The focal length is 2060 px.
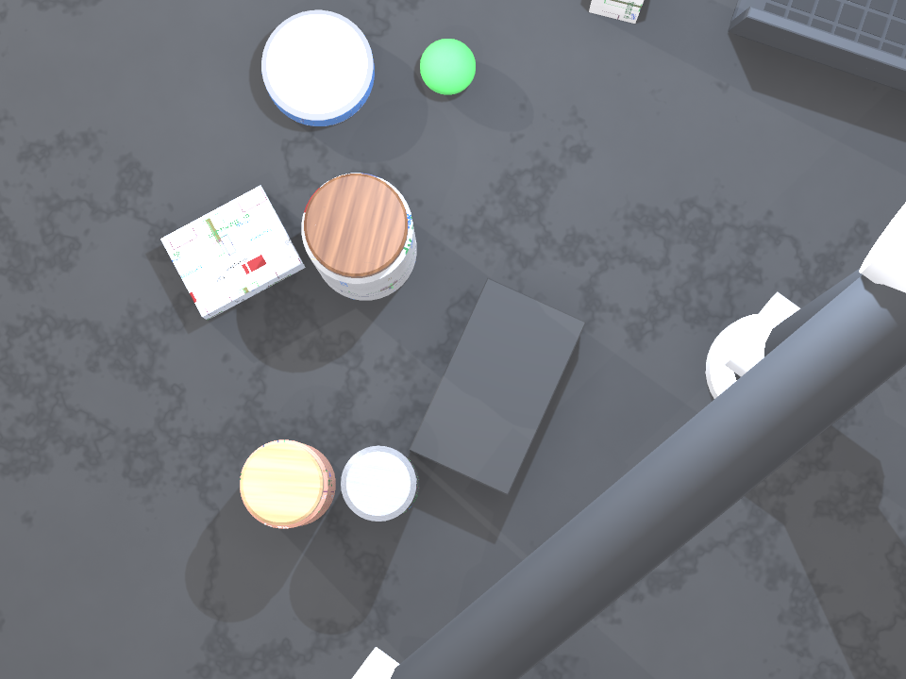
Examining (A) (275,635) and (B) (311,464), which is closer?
(B) (311,464)

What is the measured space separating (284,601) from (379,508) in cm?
17.0

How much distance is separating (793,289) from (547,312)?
20.3 cm

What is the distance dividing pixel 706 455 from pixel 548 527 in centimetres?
52.6

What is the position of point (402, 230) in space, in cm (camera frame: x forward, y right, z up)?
(142.8, -3.5, 7.6)

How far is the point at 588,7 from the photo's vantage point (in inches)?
62.78

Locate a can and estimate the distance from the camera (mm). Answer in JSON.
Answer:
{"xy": [379, 484], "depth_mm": 1434}

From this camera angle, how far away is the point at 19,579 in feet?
5.131

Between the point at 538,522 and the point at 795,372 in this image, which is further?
the point at 538,522

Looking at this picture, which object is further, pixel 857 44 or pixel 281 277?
pixel 281 277

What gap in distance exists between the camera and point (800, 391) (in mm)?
1025

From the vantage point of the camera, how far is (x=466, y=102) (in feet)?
5.215

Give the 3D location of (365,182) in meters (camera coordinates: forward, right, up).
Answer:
(1.430, -0.061, 0.109)

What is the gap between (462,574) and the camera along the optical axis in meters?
1.563

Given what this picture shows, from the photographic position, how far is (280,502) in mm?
1452

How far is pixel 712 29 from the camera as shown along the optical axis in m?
1.593

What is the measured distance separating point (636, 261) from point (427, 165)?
178 millimetres

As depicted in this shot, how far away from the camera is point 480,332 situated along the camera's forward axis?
59.46 inches
